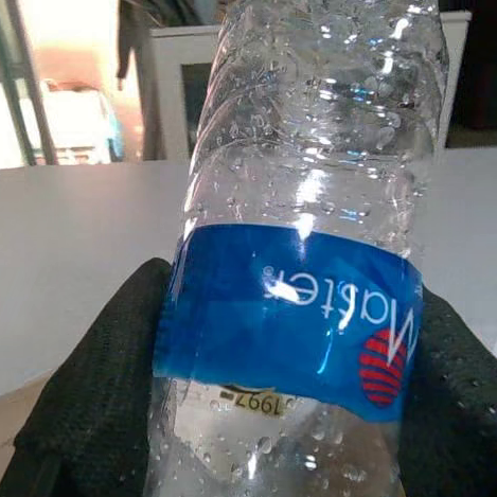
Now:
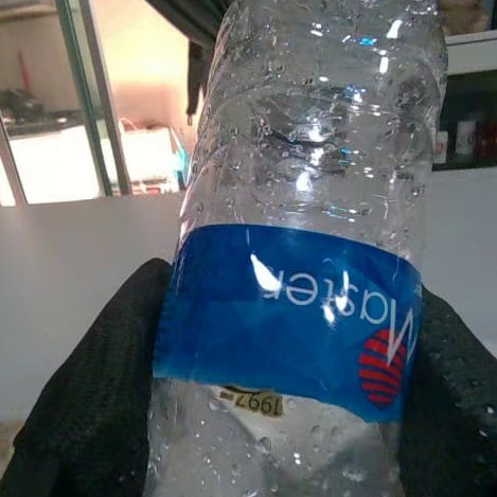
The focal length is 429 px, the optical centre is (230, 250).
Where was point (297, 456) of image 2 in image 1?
moved
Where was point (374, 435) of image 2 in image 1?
moved
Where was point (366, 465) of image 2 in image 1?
moved
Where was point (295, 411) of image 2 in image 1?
moved
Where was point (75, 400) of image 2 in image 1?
on the gripper
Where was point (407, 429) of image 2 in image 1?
on the gripper
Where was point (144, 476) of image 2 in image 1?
on the gripper
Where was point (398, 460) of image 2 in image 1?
on the gripper
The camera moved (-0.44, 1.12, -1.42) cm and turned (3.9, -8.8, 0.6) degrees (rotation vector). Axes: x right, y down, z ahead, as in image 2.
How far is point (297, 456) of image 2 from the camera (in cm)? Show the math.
Same point in image 1: it moved, so can't triangulate
Depth by eye ≈ 6.5 cm
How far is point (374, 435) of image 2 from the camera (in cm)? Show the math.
Same point in image 1: it moved, so can't triangulate
Depth by eye ≈ 6.7 cm
